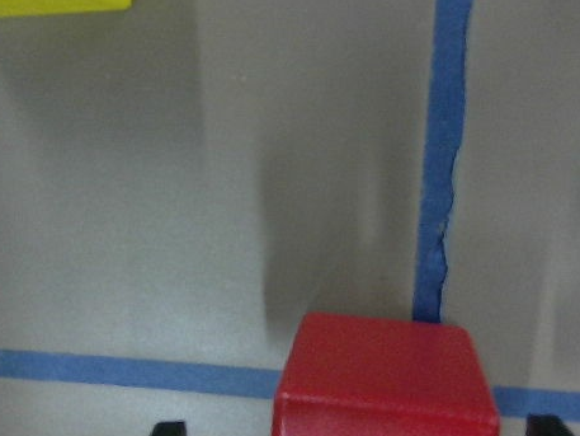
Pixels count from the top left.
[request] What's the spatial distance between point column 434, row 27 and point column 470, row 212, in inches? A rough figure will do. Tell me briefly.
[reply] Straight line: 2 inches.
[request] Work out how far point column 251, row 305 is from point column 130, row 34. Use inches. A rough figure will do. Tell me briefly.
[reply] Close to 3 inches.
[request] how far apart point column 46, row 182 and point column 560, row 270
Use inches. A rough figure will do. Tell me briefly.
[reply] I get 6 inches.
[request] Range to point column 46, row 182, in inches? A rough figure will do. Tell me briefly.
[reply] About 7 inches.
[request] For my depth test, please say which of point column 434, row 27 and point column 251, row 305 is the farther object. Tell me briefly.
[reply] Point column 251, row 305, by depth.
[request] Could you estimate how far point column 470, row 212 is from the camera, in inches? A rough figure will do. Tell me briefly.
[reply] Estimated at 6 inches.
